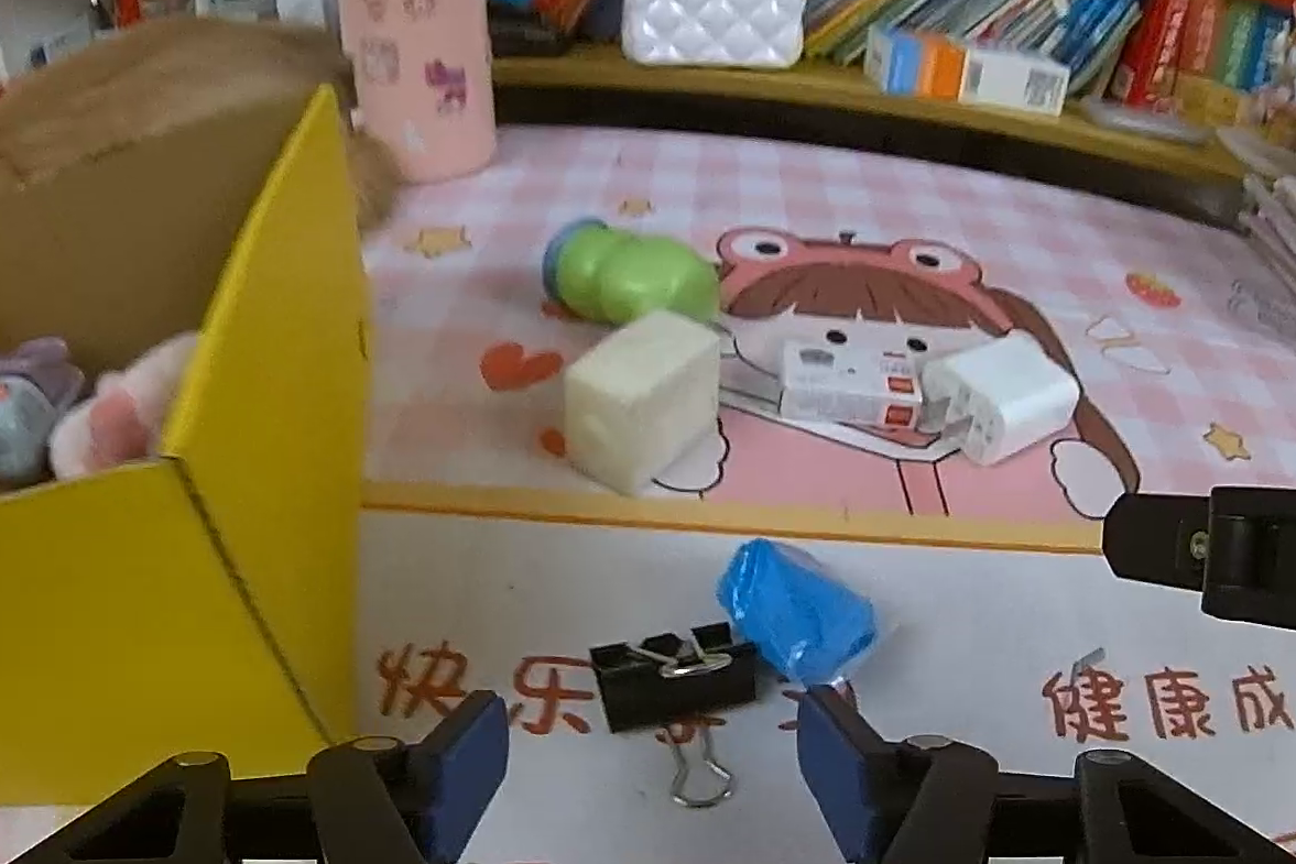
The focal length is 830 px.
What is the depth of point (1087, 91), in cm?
54.1
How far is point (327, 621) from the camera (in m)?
0.20
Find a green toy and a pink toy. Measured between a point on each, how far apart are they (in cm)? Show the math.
Green toy: at (608, 276), depth ≈ 31.6 cm
Pink toy: at (118, 426), depth ≈ 18.3 cm
Gap in the image plane ≈ 14.1 cm
Depth gap = 31.6 - 18.3 = 13.3 cm
Straight-line distance = √(gap in the image plane² + depth gap²) = √(14.1² + 13.3²) = 19.4 cm
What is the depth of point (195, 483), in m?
0.12
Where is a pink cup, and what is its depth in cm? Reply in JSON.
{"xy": [412, 13], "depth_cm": 38.2}
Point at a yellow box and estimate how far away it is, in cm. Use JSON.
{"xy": [33, 644], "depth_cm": 13.3}
